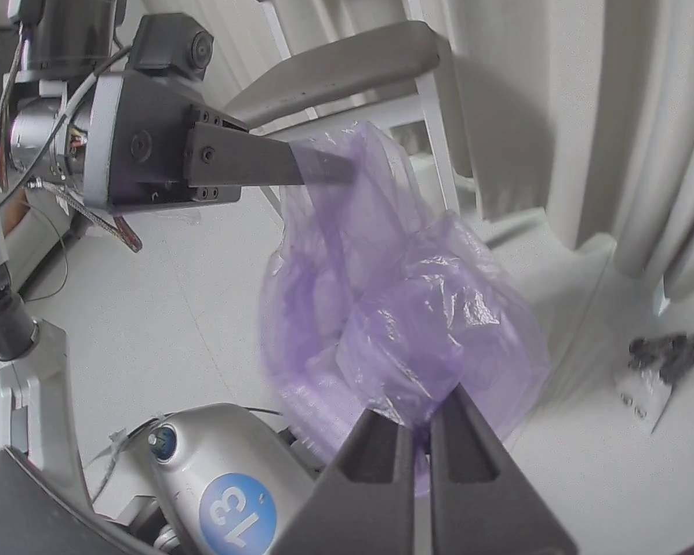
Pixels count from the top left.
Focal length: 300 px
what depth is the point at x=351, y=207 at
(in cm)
10.9 centimeters or so.
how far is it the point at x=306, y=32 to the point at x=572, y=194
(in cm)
81.9 centimeters
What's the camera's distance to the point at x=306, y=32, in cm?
That's 68.7 centimeters.
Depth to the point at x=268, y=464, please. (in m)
That's 0.321 meters.
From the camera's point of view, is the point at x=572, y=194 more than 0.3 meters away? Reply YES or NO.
YES.
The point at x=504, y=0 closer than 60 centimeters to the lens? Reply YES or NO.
YES.
